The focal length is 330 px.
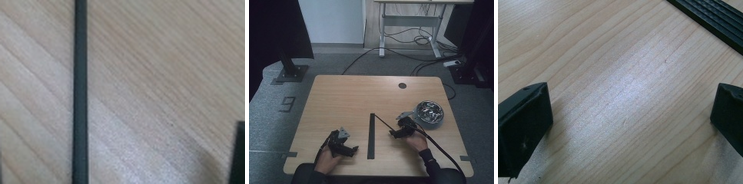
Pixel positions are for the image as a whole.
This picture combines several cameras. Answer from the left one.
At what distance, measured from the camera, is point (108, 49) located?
130mm

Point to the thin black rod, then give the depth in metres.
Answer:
(80, 92), 0.121 metres

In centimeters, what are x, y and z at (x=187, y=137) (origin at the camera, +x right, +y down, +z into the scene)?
(2.2, 1.6, 11.7)

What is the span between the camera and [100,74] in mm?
125

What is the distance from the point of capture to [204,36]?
5.41 inches

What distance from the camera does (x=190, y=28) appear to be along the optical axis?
138 mm

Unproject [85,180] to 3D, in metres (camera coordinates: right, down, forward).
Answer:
(-0.012, 0.029, 0.107)

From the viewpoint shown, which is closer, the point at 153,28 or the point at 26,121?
the point at 26,121

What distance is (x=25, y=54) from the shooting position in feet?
0.415

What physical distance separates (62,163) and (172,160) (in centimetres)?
3.7

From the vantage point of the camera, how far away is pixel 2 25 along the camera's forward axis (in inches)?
5.18

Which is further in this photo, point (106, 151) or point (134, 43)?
point (134, 43)

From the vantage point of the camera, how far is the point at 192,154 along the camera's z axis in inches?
4.52

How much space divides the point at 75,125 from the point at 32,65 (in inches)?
1.16

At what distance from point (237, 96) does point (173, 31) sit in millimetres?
35

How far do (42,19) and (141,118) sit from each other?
0.057 metres

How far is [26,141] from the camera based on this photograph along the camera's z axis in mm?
111
